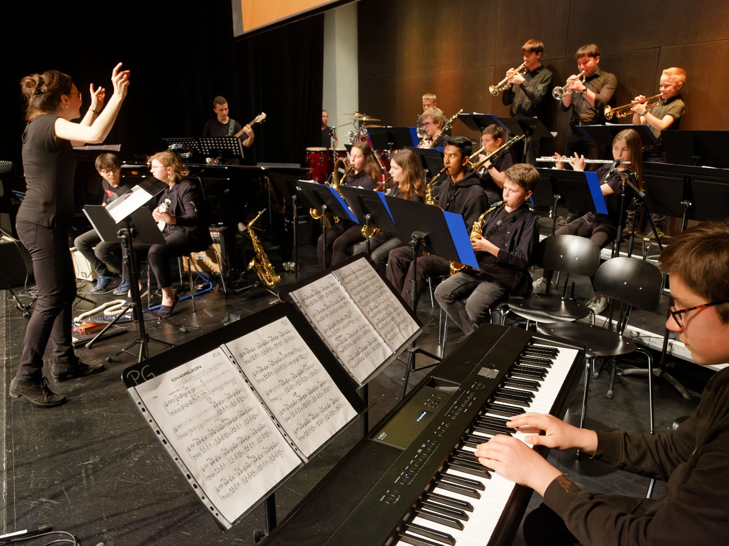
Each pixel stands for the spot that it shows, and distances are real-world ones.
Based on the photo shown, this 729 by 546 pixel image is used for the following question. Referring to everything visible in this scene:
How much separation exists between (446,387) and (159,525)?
4.78 ft

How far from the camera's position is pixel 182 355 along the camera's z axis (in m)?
1.07

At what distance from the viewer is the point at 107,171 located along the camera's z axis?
4834 mm

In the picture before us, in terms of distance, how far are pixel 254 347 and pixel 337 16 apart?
32.1 feet

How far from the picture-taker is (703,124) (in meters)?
5.25

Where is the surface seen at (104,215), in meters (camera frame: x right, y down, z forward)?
(-2.06, -0.46, 3.96)

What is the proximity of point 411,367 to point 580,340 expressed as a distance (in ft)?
3.48

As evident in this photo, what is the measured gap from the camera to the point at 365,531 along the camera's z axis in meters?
0.96

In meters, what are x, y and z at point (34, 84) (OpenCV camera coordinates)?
(-1.86, -1.07, 2.83)

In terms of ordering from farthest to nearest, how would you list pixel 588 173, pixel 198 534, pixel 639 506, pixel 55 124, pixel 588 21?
pixel 588 21 → pixel 588 173 → pixel 55 124 → pixel 198 534 → pixel 639 506

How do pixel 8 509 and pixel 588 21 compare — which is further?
pixel 588 21

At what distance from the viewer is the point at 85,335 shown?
13.3ft

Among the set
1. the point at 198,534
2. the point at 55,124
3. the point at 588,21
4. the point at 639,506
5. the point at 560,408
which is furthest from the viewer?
the point at 588,21

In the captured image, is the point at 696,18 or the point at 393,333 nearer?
the point at 393,333

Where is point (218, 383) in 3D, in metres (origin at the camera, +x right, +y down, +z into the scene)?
(-0.32, 0.25, 1.10)

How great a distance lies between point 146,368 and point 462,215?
3.25m

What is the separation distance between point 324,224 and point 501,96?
4255 millimetres

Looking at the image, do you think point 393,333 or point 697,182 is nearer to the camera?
point 393,333

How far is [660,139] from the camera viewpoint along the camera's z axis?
16.0 feet

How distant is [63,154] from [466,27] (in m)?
6.51

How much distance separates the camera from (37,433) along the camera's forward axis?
9.14ft

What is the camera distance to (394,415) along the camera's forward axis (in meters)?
1.37

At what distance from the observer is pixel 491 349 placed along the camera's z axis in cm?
175
